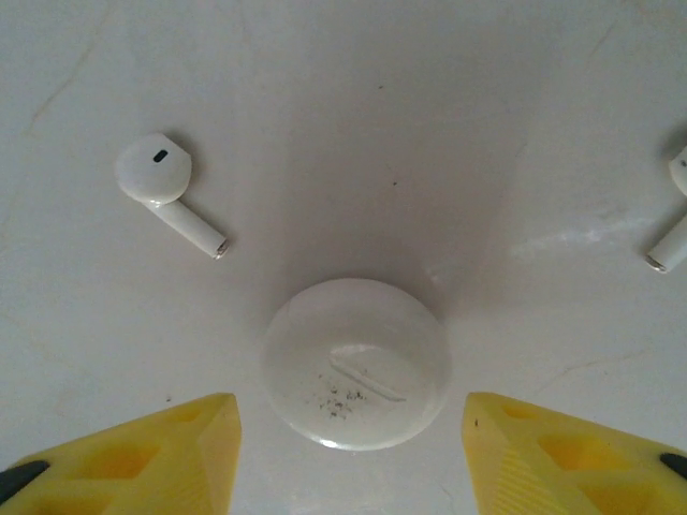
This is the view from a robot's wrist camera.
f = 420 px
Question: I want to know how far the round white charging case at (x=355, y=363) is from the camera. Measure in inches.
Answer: 4

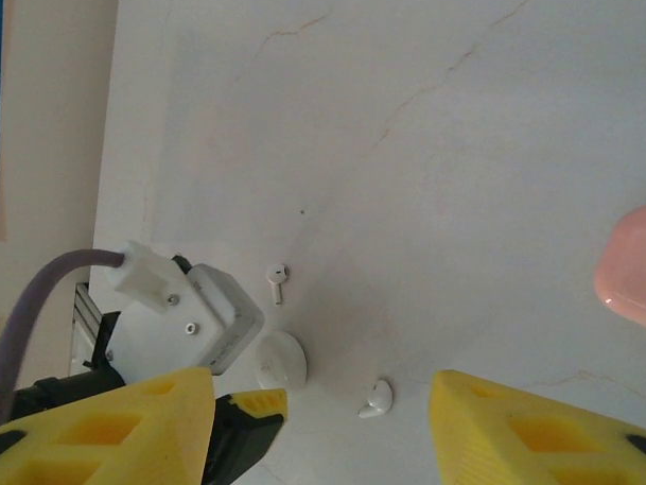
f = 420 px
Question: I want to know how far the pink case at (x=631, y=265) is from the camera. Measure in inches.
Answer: 6

